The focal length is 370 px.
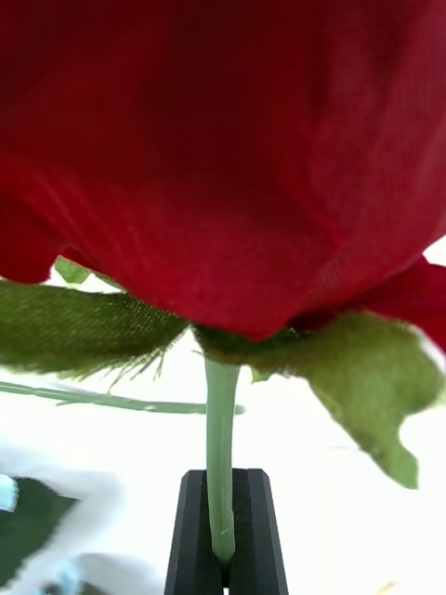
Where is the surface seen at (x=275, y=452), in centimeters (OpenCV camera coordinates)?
(3.8, 10.2, 24.1)

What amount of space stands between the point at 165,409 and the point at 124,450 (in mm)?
42

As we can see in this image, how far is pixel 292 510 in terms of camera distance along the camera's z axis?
0.253 metres

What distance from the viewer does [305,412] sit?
234 mm

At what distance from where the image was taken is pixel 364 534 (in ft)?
0.851

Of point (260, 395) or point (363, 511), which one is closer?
point (260, 395)

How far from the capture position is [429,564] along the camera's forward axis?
268 millimetres

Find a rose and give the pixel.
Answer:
[224, 157]

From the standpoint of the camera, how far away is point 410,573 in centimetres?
27.0

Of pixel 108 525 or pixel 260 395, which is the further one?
pixel 108 525

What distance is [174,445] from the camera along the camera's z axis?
238 millimetres

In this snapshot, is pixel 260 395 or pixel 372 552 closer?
pixel 260 395

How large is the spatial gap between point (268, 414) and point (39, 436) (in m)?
0.149

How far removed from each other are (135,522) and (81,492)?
0.044 meters

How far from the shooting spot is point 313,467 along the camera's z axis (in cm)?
24.4

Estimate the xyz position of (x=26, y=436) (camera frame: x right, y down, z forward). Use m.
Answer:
(-0.125, 0.089, 0.235)

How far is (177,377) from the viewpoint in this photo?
0.742 ft

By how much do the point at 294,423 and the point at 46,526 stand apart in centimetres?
15.5
